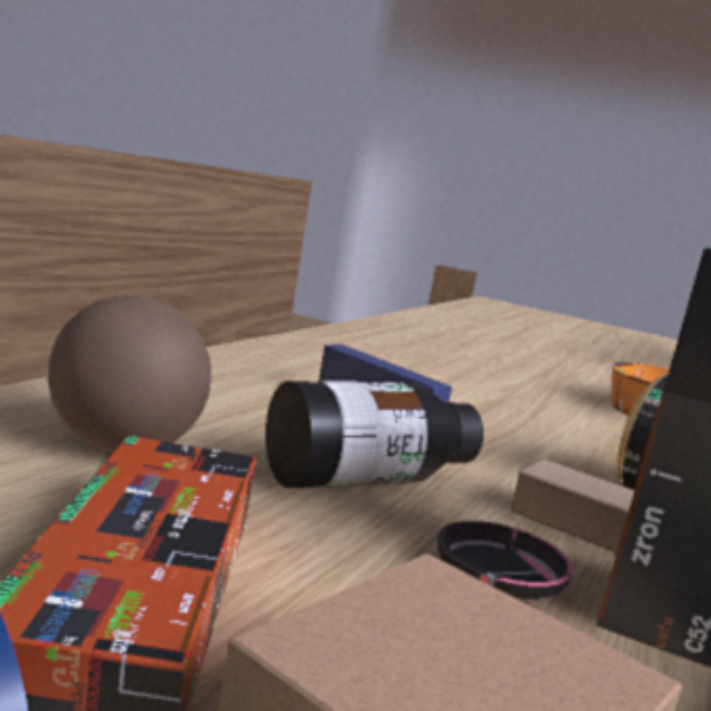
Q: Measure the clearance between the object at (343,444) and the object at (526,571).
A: Approx. 0.043 m
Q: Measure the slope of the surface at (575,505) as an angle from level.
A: Approx. 89 degrees
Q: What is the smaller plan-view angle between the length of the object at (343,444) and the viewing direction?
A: Approx. 59 degrees
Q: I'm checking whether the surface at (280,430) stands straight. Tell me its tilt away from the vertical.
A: Approx. 0 degrees
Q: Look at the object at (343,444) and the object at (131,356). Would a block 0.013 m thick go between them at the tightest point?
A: Yes
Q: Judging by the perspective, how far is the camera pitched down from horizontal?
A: Approx. 12 degrees
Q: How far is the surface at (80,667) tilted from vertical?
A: Approx. 0 degrees
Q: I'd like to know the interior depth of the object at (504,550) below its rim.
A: Approx. 0.008 m
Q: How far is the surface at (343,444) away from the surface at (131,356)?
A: Approx. 0.094 m
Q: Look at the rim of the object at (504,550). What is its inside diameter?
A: Approx. 0.047 m
